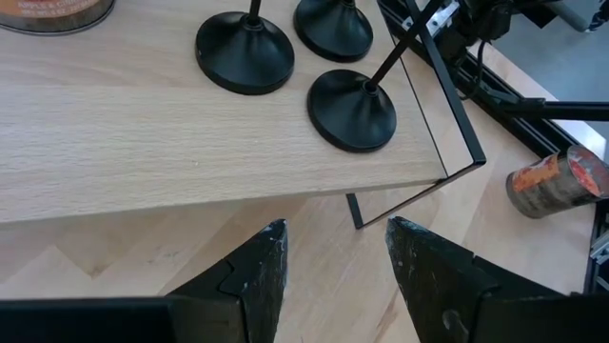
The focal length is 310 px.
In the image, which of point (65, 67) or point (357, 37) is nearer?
point (65, 67)

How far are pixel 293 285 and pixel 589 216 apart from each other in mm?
513

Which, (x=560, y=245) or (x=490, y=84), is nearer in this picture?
(x=560, y=245)

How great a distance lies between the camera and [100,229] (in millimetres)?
277

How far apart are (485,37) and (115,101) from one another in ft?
1.65

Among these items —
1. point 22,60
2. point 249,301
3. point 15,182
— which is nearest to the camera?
point 249,301

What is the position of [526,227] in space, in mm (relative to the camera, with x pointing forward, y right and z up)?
(444, 320, -76)

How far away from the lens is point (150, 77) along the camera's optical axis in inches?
7.52

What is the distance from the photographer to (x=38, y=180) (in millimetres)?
150

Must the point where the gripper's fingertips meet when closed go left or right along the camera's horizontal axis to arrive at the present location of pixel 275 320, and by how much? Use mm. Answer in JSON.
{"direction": "left", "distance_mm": 19}

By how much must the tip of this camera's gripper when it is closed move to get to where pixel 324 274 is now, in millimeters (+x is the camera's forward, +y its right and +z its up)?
(214, 8, -86)

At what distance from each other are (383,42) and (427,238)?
236 mm

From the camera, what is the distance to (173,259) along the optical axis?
0.29 metres

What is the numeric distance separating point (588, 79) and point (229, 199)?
2905mm

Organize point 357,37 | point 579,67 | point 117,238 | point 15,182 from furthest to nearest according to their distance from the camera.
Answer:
point 579,67
point 117,238
point 357,37
point 15,182

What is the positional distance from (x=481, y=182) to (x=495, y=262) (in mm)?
117

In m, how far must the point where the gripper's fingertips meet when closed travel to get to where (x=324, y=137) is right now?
0.11

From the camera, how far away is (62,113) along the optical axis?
0.545ft

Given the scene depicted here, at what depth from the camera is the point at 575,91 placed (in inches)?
79.53

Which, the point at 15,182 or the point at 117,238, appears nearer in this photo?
the point at 15,182

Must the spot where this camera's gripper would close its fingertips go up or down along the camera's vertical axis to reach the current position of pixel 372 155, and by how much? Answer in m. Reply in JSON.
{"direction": "up", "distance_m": 0.033}

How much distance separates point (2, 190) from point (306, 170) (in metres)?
0.15

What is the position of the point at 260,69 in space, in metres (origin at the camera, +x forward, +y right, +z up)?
(0.207, -0.031, 0.071)

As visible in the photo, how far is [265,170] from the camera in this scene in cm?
19.0

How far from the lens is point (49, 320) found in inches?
1.40

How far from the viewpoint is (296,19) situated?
0.24 meters

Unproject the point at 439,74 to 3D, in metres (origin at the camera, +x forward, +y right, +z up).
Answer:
(0.225, 0.097, 0.074)
